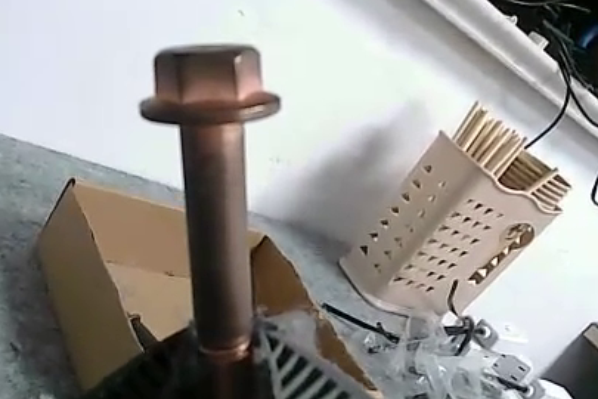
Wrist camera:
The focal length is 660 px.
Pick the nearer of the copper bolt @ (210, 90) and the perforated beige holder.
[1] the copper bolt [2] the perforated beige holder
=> 1
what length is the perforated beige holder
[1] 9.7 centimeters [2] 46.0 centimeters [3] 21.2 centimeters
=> 3
